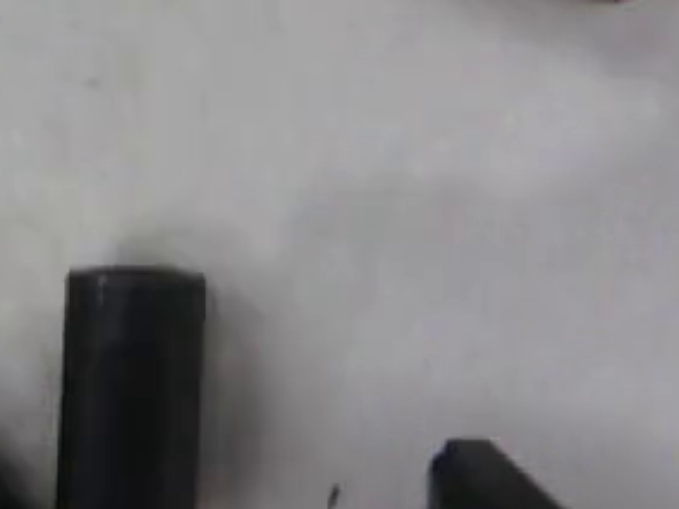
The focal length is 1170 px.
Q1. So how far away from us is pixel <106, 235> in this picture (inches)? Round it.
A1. It's 6 inches away.

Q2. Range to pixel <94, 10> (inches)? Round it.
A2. Depth: 6 inches.

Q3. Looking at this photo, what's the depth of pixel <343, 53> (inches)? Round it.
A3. It's about 6 inches away.

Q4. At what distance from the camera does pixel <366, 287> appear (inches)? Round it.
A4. Maybe 6 inches.

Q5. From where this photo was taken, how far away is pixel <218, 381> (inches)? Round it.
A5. About 6 inches from the camera.

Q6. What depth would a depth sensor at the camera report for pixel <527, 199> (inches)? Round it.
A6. 6 inches, roughly.

